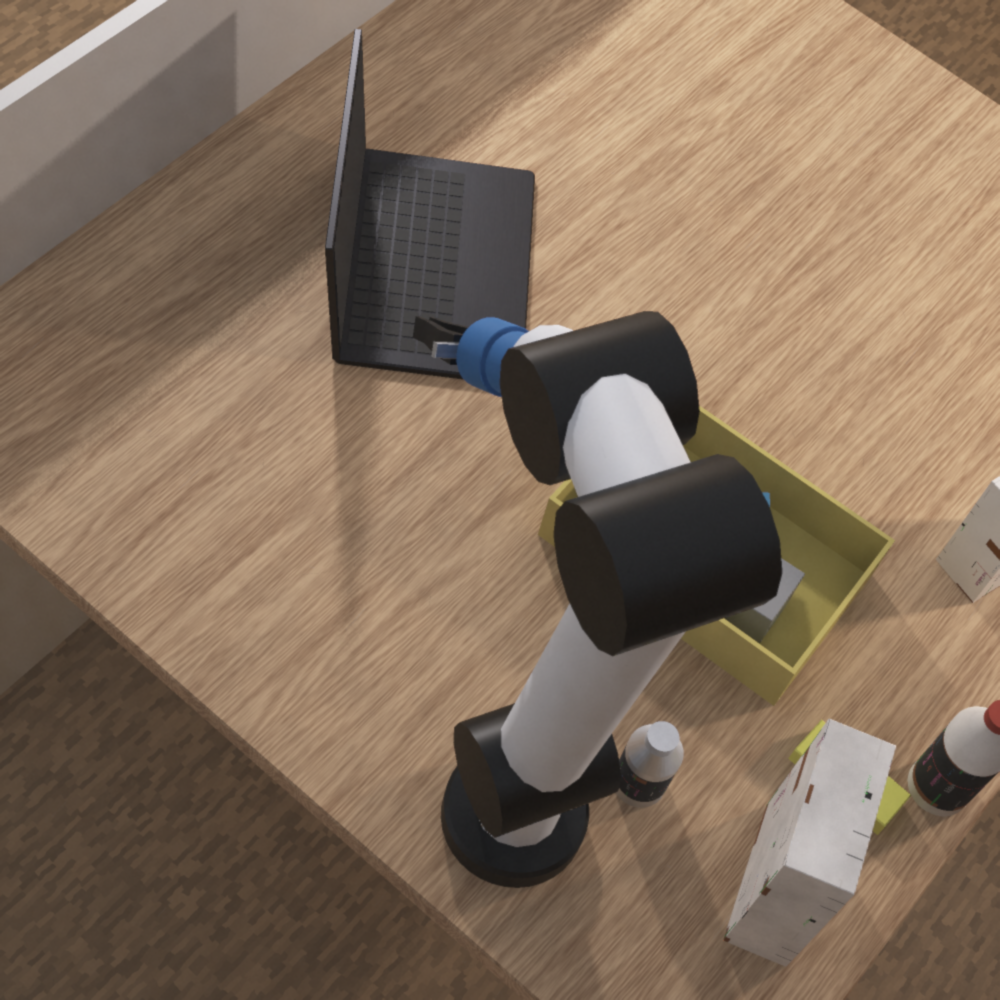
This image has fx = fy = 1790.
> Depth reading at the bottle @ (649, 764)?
1.65 meters.
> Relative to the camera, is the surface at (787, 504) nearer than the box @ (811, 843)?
No.
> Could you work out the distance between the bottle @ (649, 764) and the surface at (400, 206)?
0.75 meters.
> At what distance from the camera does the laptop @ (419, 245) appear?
2.03 meters.
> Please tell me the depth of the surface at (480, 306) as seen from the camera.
1.99 meters.
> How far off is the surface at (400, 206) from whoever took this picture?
2.05 meters.
